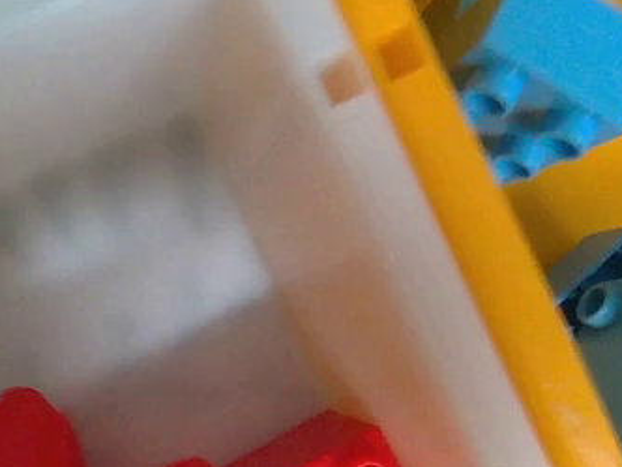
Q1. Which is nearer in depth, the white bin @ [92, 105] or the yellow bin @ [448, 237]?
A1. the yellow bin

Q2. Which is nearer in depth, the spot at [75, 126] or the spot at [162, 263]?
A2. the spot at [75, 126]

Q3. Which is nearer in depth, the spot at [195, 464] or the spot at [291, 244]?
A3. the spot at [195, 464]

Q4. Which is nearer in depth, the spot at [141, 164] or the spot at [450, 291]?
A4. the spot at [450, 291]

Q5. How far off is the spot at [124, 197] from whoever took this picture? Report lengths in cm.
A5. 17.8 centimeters

